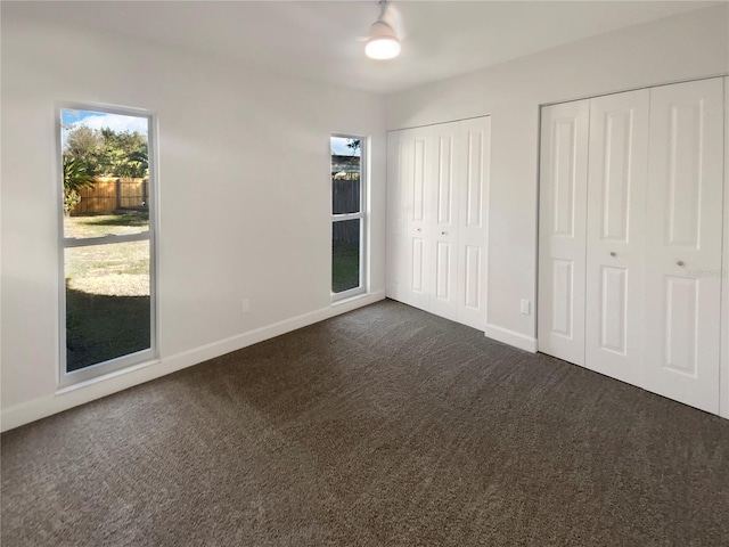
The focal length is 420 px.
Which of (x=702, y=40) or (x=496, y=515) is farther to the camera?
(x=702, y=40)

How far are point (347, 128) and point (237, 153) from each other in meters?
1.45

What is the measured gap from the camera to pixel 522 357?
3633mm

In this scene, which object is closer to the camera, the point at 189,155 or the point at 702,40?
the point at 702,40

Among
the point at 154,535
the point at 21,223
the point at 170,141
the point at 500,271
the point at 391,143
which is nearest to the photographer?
the point at 154,535

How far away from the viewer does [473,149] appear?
13.7 feet

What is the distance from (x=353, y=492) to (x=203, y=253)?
2.33m

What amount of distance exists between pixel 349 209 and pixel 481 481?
3.51m

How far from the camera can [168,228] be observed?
10.7 ft

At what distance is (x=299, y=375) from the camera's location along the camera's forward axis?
3.30m

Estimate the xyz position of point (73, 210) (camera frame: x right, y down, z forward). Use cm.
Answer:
(-197, -43, 285)

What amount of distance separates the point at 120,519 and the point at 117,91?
105 inches

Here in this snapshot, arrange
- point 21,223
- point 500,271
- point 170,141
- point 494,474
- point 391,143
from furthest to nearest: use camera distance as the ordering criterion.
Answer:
1. point 391,143
2. point 500,271
3. point 170,141
4. point 21,223
5. point 494,474

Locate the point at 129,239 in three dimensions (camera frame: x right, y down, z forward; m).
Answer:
(-1.76, -0.25, 3.15)

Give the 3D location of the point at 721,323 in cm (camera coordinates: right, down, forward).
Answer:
(226, 31, 266)

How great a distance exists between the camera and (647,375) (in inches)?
119

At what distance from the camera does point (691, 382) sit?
280 centimetres

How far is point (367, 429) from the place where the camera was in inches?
101

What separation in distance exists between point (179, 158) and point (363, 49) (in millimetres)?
1675

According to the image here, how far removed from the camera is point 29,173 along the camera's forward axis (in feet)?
8.46

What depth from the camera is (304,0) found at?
2453 millimetres

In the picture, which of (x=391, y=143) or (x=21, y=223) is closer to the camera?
(x=21, y=223)

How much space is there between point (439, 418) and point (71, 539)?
1944 mm
